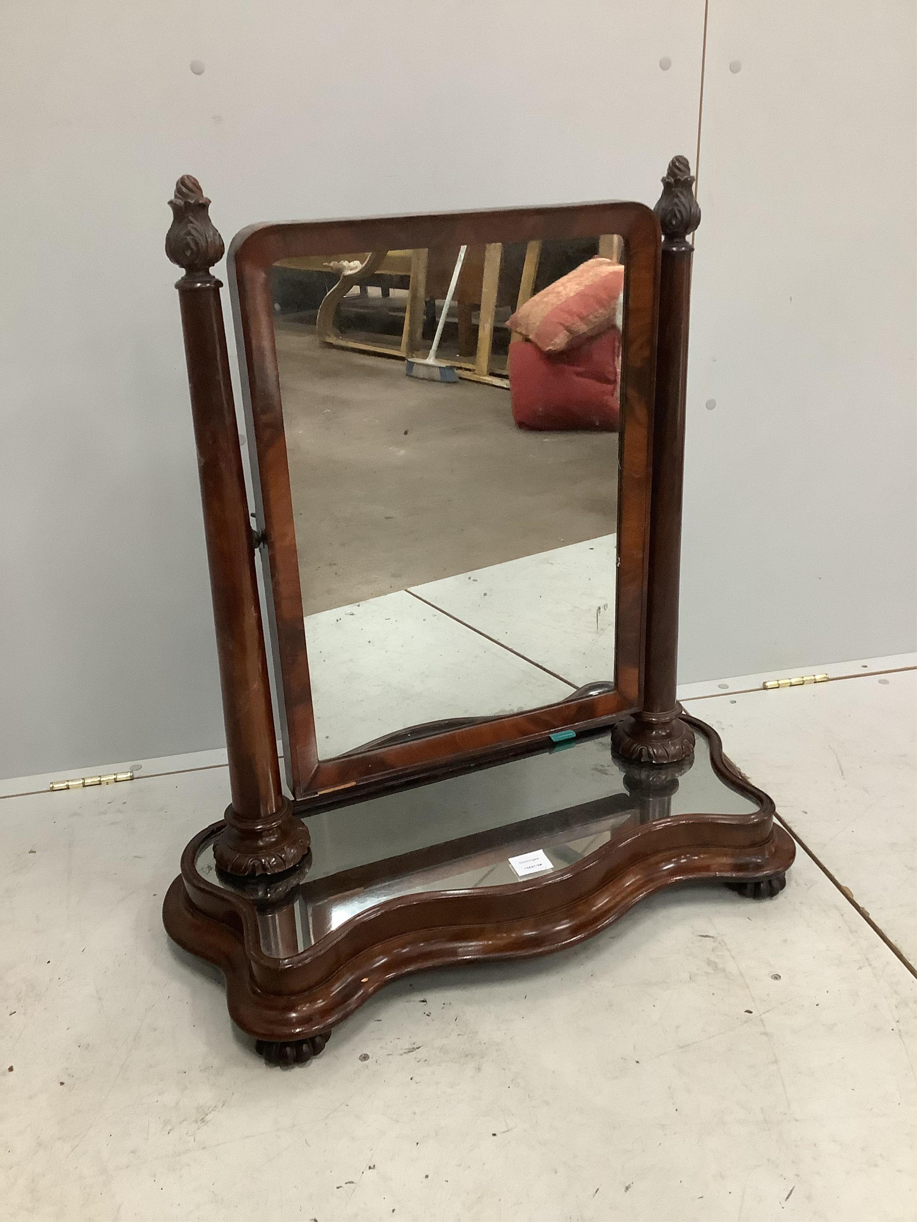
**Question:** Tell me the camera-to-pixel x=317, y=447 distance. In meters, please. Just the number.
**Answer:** 1.54

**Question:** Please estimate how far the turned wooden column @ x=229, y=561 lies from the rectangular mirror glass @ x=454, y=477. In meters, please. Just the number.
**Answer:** 0.25

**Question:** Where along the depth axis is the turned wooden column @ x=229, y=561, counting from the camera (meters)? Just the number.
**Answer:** 1.51

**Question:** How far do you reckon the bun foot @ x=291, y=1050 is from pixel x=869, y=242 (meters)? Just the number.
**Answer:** 1.18

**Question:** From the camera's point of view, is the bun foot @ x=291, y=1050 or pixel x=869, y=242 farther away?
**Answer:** pixel x=869, y=242

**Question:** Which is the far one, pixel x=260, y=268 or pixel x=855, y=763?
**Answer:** pixel x=855, y=763

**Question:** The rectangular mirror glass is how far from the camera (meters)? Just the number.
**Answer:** 1.61

